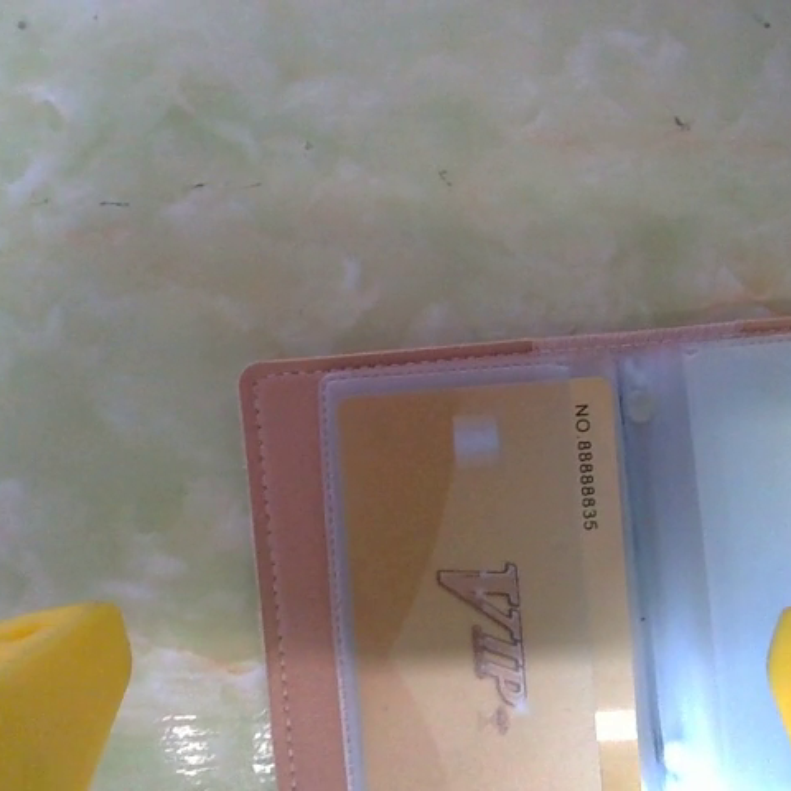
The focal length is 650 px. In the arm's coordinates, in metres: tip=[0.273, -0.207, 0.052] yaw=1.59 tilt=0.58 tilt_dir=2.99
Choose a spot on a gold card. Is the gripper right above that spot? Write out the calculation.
Gold card: at (473, 612)
Spot straight below the gripper: (429, 556)
Gap right in the image: about 0.009 m
Gap up in the image: about -0.011 m
Image right, in the arm's axes = (cos(yaw), sin(yaw)) = (cos(1.59), sin(1.59)) = (-0.019, 1.000)
Image up, in the arm's axes = (-sin(yaw), cos(yaw)) = (-1.000, -0.019)
Move = gap right * image right + gap up * image up = 0.009 * (-0.019, 1.000) + (-0.011) * (-1.000, -0.019) = (0.011, 0.009) m
Goal = tip + move = (0.273, -0.207) + (0.011, 0.009) = (0.284, -0.198) m
Distance to move = sqrt(0.011^2 + 0.009^2) = 0.014 m
Lined up (within 0.02 m)? 0.014 < 0.02, so yes
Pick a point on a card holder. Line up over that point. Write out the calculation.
Card holder: at (284, 546)
Spot straight below the gripper: (429, 556)
Gap right in the image: about -0.029 m
Gap up in the image: about 0.002 m
Image right, in the arm's axes = (cos(yaw), sin(yaw)) = (cos(1.59), sin(1.59)) = (-0.019, 1.000)
Image up, in the arm's axes = (-sin(yaw), cos(yaw)) = (-1.000, -0.019)
Move = gap right * image right + gap up * image up = -0.029 * (-0.019, 1.000) + 0.002 * (-1.000, -0.019) = (-0.001, -0.029) m
Goal = tip + move = (0.273, -0.207) + (-0.001, -0.029) = (0.272, -0.236) m
Distance to move = sqrt((-0.001)^2 + (-0.029)^2) = 0.029 m
Lined up to begin with (within 0.02 m)? 0.029 >= 0.02, so no
